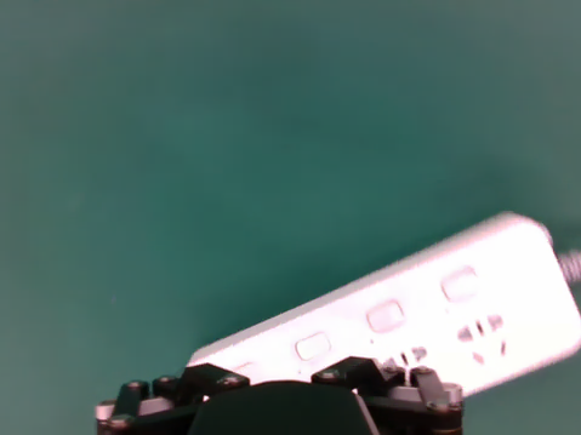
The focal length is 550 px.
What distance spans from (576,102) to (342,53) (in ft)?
0.42

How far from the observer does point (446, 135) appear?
0.30 metres

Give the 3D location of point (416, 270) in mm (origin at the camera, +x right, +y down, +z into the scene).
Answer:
(64, 27, 280)

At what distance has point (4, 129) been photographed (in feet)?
1.01

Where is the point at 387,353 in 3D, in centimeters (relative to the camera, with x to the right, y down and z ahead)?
(5.1, 7.1, 28.5)

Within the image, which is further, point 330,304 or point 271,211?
point 271,211

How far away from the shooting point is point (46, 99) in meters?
0.31

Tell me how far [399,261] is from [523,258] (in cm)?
6.3

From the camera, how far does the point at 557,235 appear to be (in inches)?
11.84

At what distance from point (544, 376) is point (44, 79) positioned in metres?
0.32

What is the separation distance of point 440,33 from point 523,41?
4.3 centimetres

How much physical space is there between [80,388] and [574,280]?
28.9 centimetres

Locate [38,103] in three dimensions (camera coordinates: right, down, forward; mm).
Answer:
(-141, -63, 306)

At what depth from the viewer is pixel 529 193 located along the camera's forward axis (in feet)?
0.98

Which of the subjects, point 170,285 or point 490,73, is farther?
point 170,285

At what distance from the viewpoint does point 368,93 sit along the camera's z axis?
298 millimetres

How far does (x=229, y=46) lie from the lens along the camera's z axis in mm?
298

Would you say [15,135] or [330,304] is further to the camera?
[15,135]

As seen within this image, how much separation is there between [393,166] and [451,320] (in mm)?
87

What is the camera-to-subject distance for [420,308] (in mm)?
281

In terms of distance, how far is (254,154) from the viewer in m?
0.30
